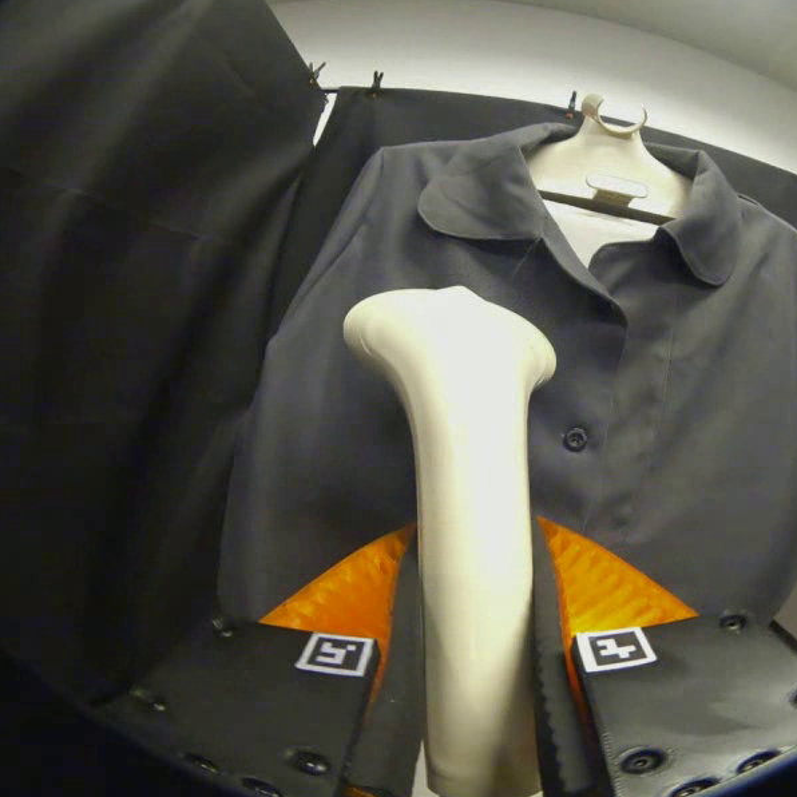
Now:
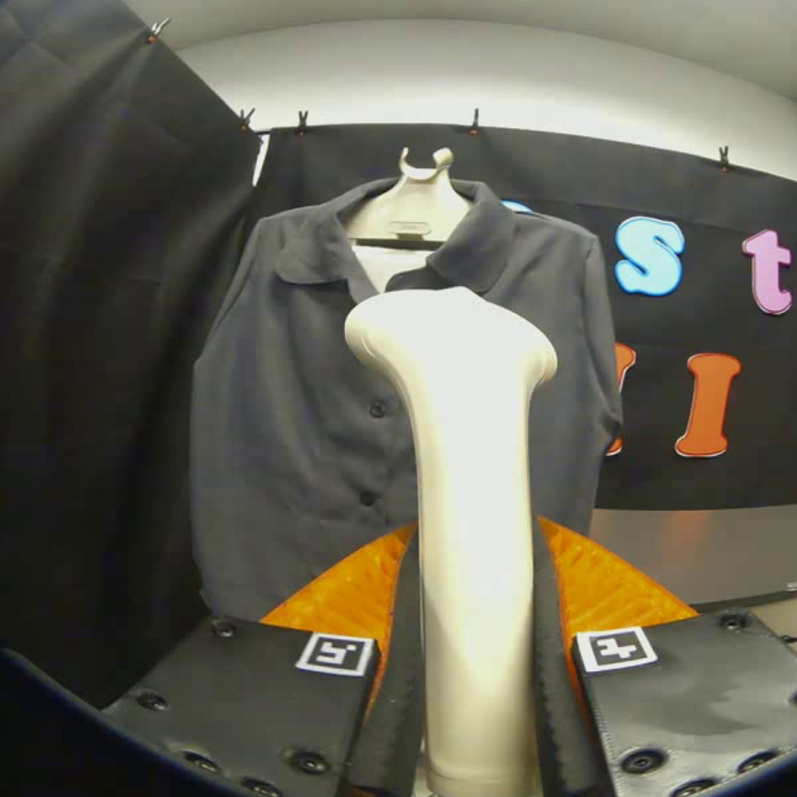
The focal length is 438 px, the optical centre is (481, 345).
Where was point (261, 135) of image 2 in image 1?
[328, 93]
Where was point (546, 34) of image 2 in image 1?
[630, 31]
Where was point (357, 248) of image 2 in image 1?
[544, 201]
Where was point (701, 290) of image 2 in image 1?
hidden
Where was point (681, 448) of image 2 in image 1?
hidden
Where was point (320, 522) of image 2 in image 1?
hidden
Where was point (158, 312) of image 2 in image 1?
[192, 269]
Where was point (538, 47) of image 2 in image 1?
[622, 43]
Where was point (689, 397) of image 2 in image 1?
hidden
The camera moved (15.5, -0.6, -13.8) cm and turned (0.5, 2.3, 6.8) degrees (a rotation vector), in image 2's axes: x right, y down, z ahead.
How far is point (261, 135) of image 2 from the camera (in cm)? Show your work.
Same point in image 1: (328, 93)
Lens distortion: too large to triangulate
Depth by eye ≈ 138.4 cm
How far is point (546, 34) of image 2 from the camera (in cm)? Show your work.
Same point in image 1: (630, 31)
Lens distortion: too large to triangulate
Depth by eye ≈ 206.4 cm
